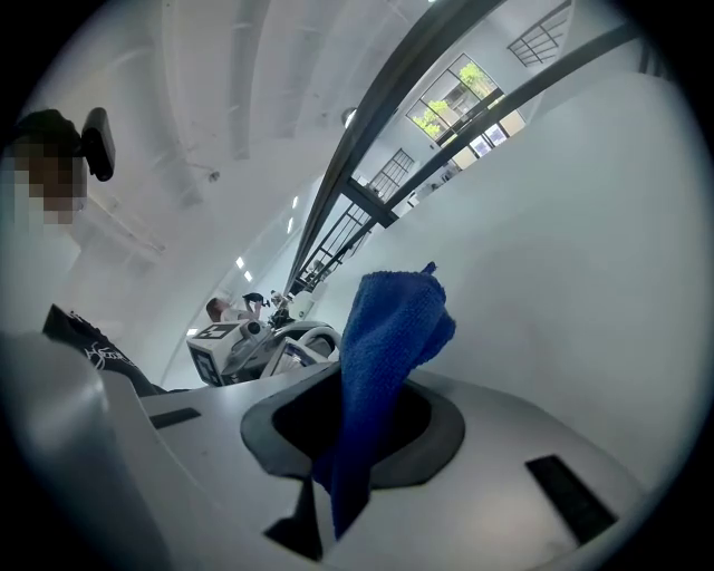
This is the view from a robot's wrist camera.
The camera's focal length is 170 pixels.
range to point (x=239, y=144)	251 centimetres
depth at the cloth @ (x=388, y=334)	8 centimetres
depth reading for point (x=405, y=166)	529 centimetres
